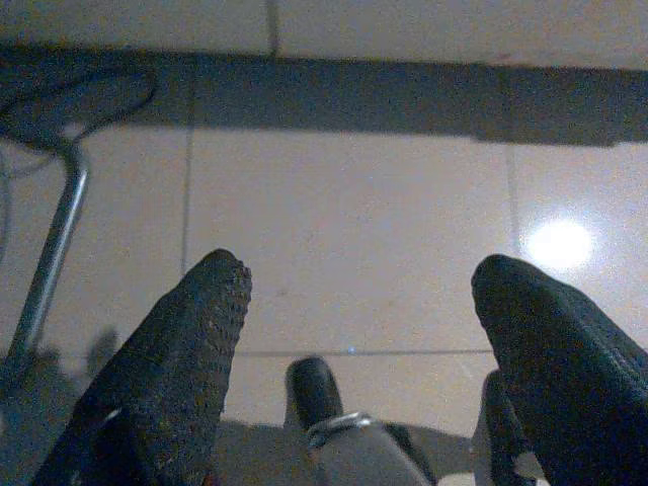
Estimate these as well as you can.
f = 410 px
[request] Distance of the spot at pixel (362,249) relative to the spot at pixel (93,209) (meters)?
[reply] 0.438 m
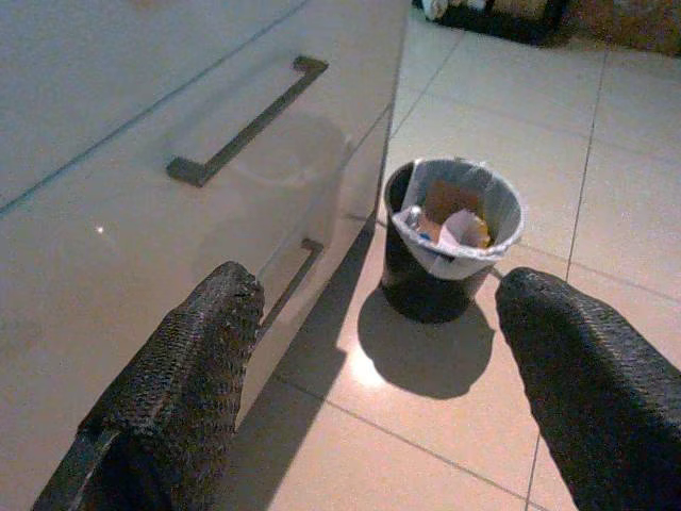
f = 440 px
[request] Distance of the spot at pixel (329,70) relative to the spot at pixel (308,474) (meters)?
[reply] 0.629 m
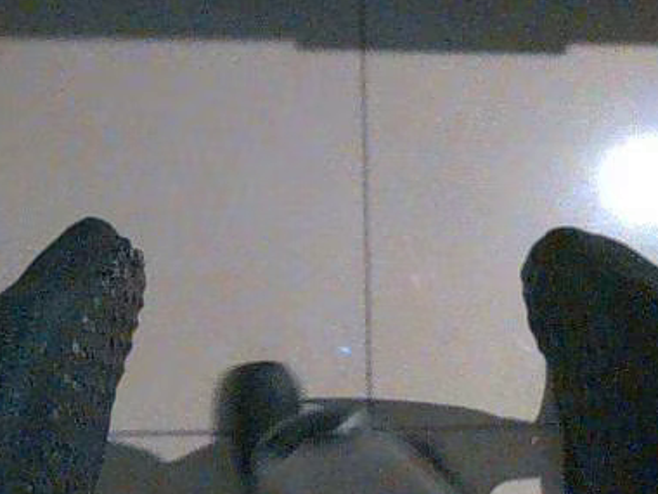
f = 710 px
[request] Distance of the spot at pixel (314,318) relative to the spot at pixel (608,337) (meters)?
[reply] 0.576 m
